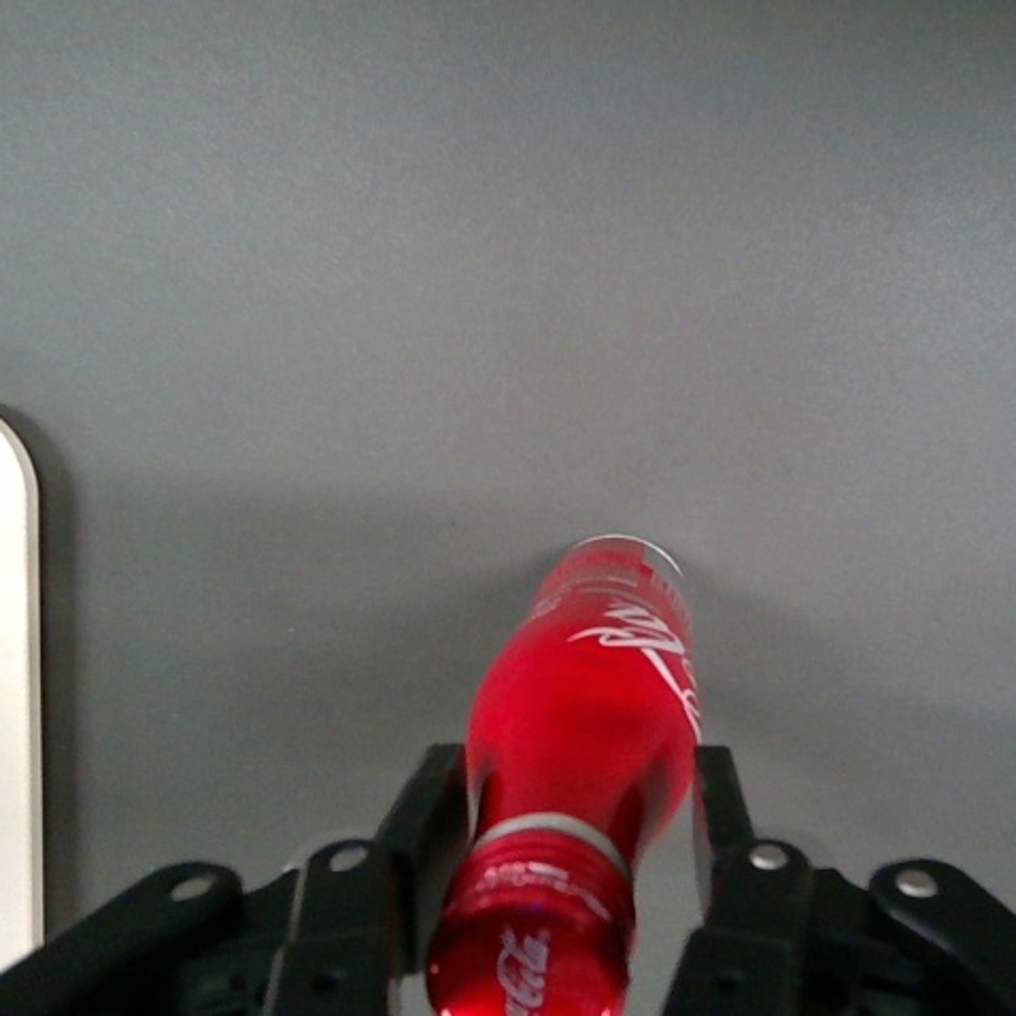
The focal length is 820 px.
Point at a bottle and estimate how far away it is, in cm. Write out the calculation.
Pixel: (583, 727)
Edge pixels: (467, 763), (678, 801)
Size in the image = sqrt((678 - 467)^2 + (801 - 763)^2) = 214 px
Physical size ≈ 4.0 cm
Distance = focal length * physical size / size in the image = 820 * 4.0 / 214 = 15.3 cm
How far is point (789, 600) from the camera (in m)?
0.290
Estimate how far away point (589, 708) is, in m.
0.154
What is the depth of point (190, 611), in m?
0.296
